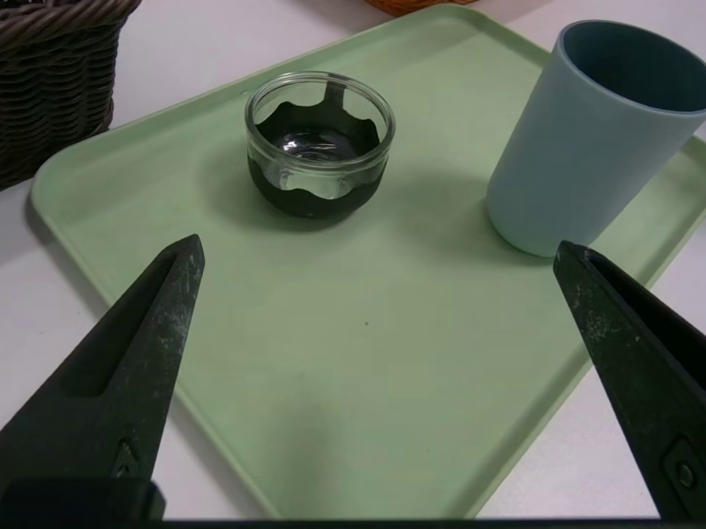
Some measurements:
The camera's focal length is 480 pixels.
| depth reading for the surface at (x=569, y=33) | 9 inches. |
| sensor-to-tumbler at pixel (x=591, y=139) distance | 8 inches. |
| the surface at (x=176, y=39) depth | 14 inches. |
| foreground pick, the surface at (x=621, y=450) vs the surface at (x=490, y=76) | The surface at (x=621, y=450). |
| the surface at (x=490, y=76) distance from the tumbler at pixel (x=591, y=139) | 8 inches. |
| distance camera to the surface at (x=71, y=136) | 10 inches. |
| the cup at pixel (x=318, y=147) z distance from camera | 11 inches. |
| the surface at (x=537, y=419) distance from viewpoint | 8 inches. |
